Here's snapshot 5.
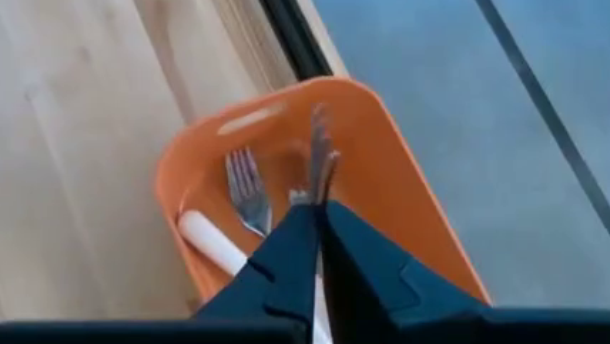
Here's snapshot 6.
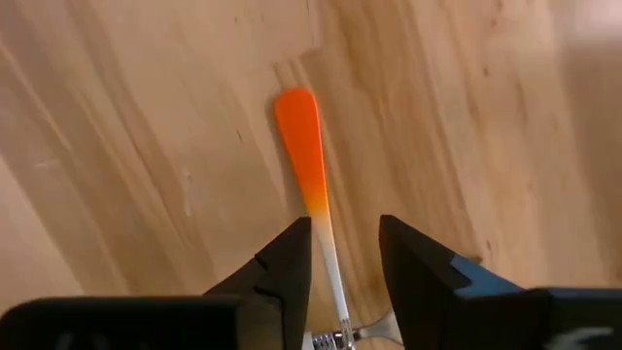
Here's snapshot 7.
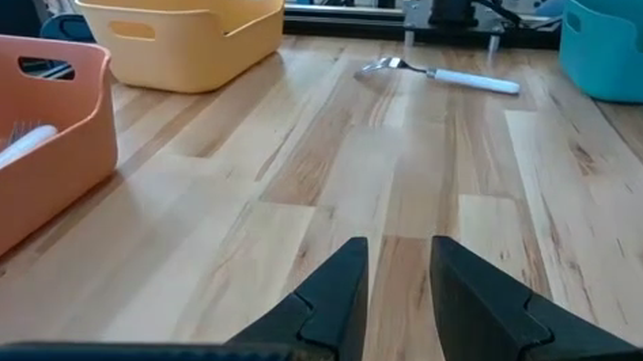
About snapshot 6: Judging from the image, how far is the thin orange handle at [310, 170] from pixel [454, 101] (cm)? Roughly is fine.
7 cm
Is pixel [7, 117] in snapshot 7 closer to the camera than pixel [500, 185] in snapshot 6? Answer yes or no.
No
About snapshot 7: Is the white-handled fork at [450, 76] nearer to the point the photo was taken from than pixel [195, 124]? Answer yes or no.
No
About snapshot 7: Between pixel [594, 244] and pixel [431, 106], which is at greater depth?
Pixel [431, 106]
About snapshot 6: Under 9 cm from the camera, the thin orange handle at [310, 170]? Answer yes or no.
No
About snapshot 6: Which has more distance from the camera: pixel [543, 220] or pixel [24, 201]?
Pixel [543, 220]
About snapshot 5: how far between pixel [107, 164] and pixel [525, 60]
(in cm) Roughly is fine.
175 cm
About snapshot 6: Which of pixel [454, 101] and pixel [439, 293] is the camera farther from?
Pixel [454, 101]
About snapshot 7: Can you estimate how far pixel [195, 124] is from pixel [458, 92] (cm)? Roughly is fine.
25 cm
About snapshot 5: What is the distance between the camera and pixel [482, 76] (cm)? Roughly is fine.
163 cm
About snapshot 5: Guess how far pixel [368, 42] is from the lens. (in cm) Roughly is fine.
149 cm
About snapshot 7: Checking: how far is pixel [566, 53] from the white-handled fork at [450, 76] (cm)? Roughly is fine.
12 cm
